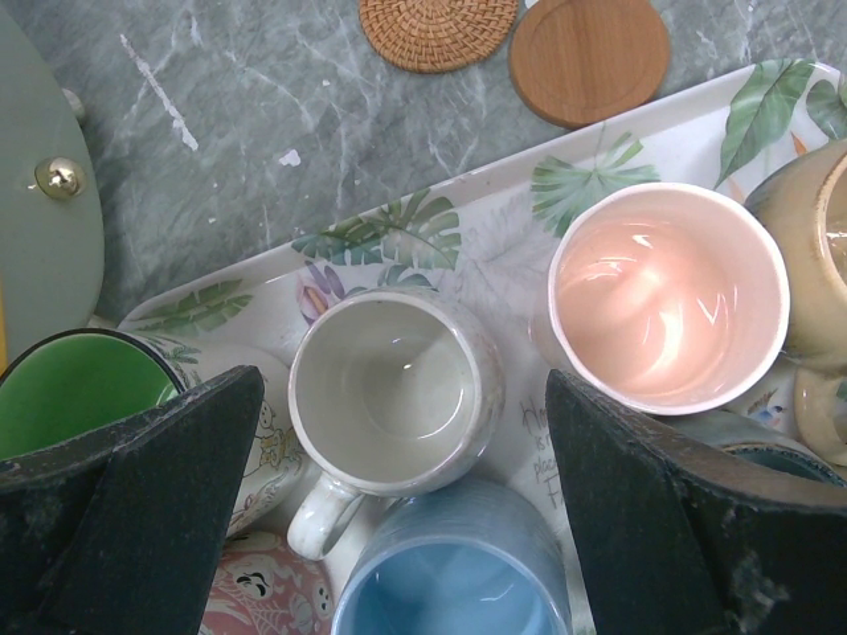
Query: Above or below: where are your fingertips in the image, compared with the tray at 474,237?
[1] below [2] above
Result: [1]
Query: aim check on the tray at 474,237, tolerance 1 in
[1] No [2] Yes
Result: [1]
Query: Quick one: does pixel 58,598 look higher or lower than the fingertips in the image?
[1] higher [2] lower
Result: [2]
